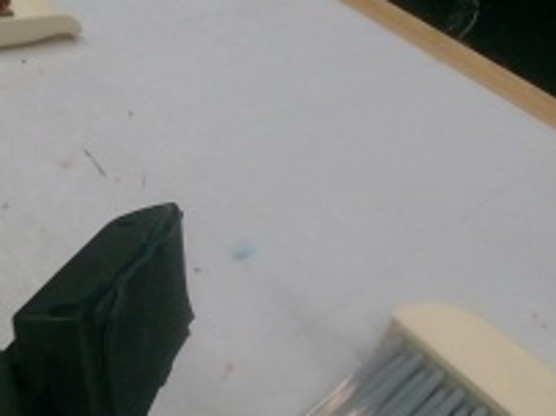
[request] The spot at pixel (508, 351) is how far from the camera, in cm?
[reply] 21.2 centimetres from the camera.
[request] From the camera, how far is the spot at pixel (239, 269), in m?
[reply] It's about 0.254 metres away.
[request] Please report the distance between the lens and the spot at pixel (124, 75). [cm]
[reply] Somewhere near 35.4 centimetres.
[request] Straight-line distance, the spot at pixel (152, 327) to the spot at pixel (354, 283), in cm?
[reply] They're about 18.1 centimetres apart.
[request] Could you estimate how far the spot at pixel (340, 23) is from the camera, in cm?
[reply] Roughly 47.4 centimetres.
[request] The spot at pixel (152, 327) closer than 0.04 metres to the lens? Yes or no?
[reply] no
